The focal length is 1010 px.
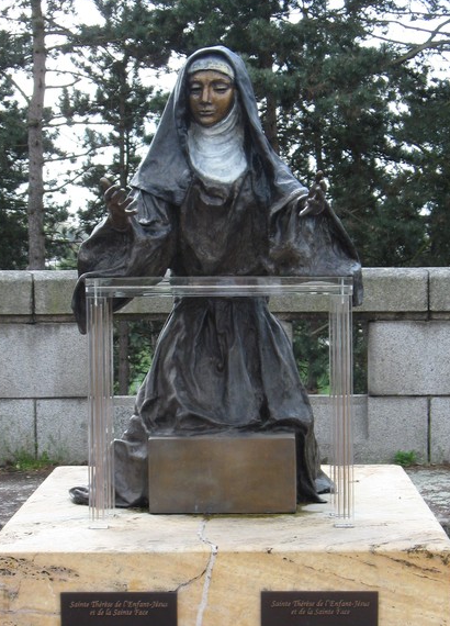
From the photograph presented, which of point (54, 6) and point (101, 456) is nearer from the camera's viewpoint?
point (101, 456)

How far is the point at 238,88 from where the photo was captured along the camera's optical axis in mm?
4083

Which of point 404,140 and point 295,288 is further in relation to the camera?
point 404,140

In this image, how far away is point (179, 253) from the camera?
4.22 m

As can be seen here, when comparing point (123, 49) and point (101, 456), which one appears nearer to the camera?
point (101, 456)

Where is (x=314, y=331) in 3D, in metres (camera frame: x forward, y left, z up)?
(11.03, -0.97, -0.20)

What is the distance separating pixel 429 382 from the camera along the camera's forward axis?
7.22m

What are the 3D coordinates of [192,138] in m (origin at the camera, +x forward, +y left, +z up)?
(4.16, 0.13, 0.71)

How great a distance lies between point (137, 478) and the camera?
406 centimetres

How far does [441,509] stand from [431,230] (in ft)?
26.5

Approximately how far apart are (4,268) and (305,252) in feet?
38.0

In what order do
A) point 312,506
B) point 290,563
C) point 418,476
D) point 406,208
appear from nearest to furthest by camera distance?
point 290,563
point 312,506
point 418,476
point 406,208

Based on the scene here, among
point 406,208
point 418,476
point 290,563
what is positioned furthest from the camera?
point 406,208

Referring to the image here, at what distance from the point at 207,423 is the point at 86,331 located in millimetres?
599

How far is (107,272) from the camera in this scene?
3.97m

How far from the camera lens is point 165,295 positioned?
12.5 ft

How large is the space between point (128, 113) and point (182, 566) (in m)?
11.9

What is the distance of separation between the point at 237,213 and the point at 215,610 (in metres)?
1.57

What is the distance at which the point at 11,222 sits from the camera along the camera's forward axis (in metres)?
15.1

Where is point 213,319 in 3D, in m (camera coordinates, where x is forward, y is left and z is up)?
(4.22, 0.05, -0.03)

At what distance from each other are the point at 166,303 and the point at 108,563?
3.78 meters

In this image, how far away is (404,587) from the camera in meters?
3.39

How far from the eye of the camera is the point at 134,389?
46.0ft
